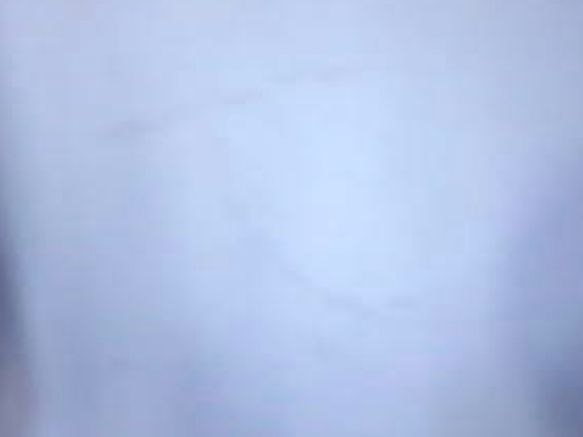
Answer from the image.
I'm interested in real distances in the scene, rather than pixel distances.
(1) distance pixel [180, 125] and pixel [469, 242]
Solution: 1.9 inches
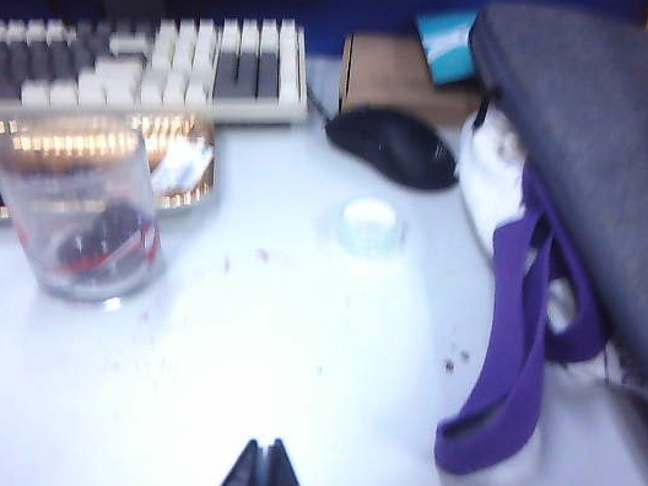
(2) distance pixel [509, 258] and pixel [487, 485]
Solution: 4.6 inches
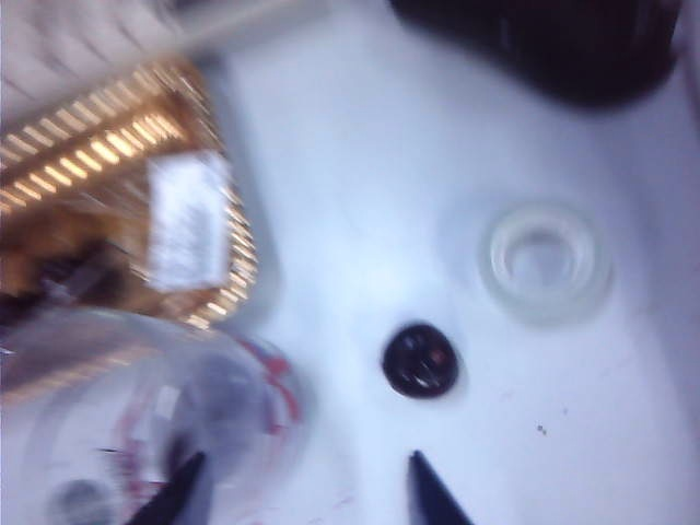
(3) distance pixel [611, 43] and pixel [19, 454]
Solution: 12.7 inches
